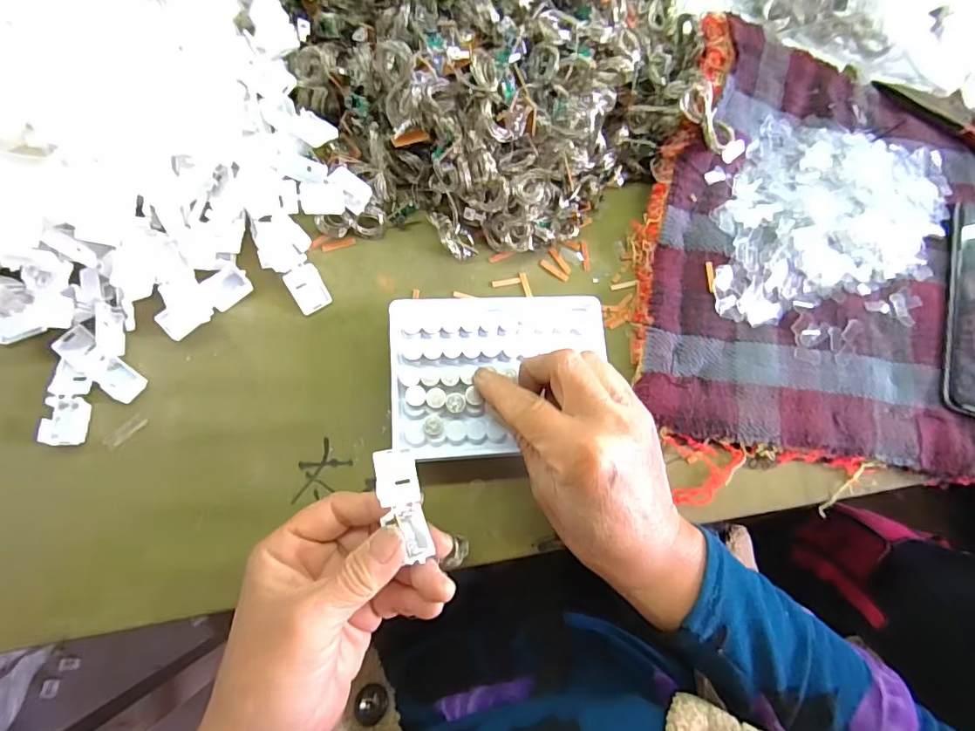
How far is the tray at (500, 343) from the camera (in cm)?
30.5
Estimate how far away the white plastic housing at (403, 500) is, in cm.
25.2
